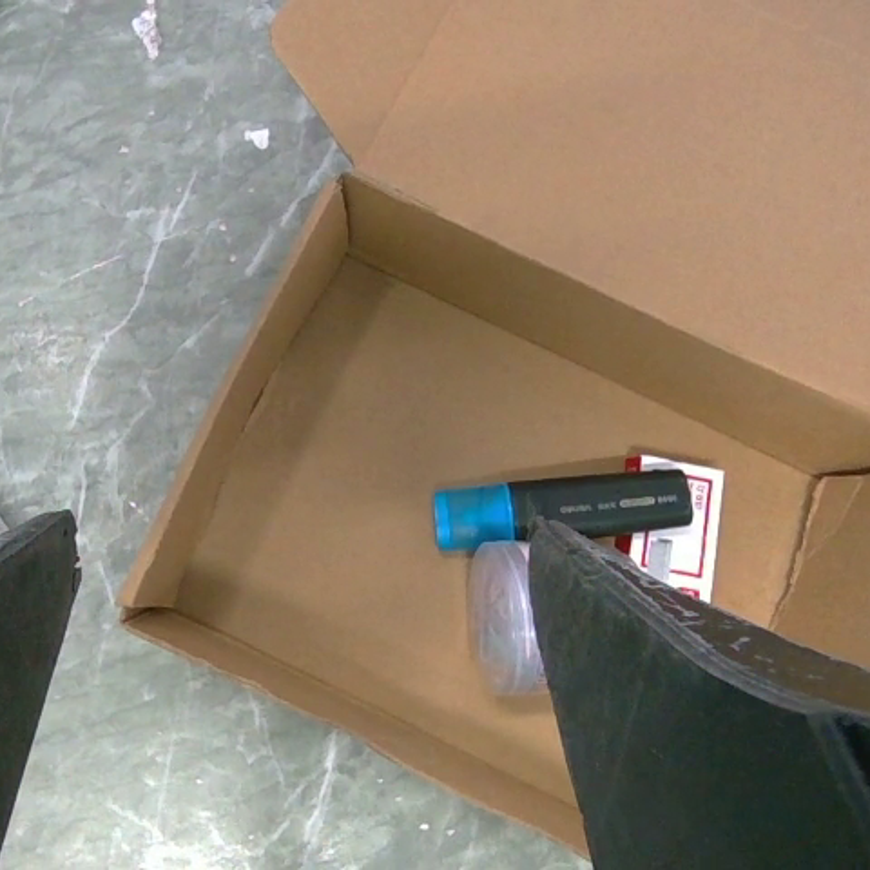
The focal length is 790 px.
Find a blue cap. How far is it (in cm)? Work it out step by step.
Location: (475, 512)
Opposite edges: (436, 522), (514, 514)
Size in the image = sqrt((514 - 436)^2 + (522 - 514)^2) = 78 px
True size ≈ 3.2 cm
Distance = focal length * true size / size in the image = 790 * 3.2 / 78 = 32.4 cm
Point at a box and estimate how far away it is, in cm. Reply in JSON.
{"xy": [736, 191], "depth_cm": 32.5}
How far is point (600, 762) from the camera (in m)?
0.108
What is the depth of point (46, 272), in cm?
35.4
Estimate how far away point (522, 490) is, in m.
0.326
